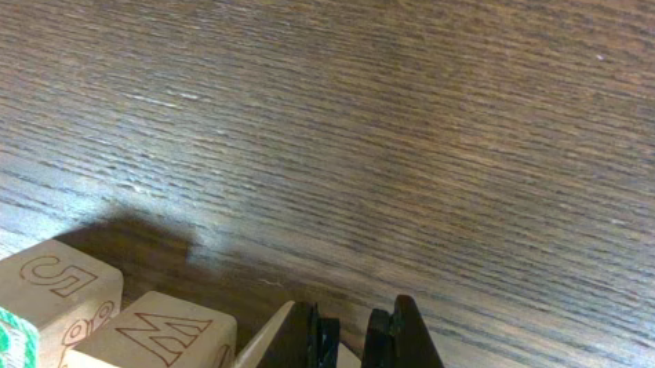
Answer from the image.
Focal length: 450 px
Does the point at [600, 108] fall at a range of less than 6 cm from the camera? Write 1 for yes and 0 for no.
0
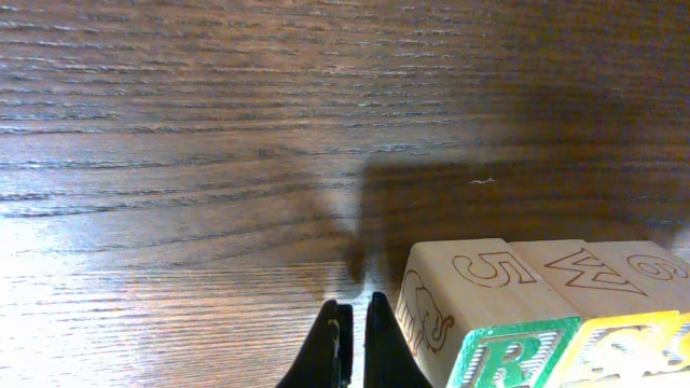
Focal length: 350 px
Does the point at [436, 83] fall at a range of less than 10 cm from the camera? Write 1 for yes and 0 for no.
1
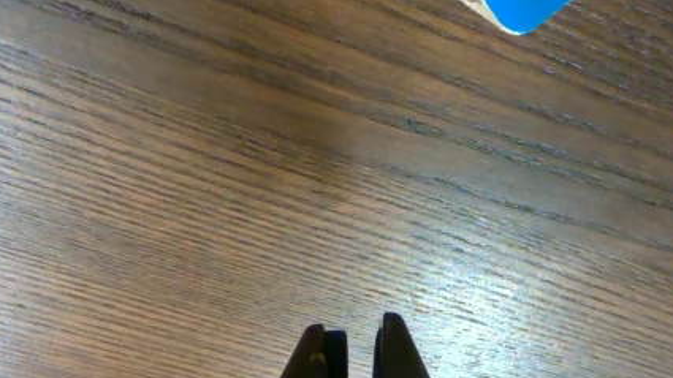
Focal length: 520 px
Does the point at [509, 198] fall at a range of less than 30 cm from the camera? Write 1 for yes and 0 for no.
1
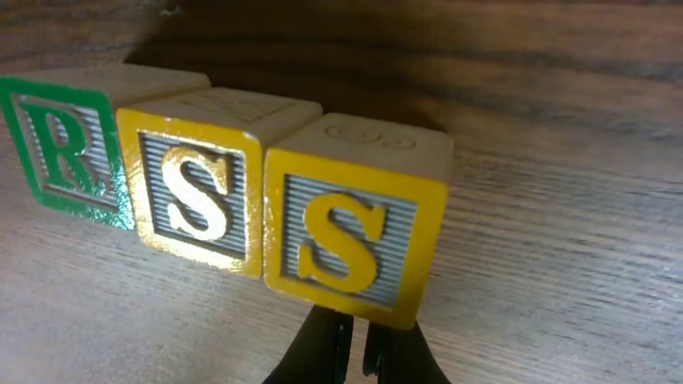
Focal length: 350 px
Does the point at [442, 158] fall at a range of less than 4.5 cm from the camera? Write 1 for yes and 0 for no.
0
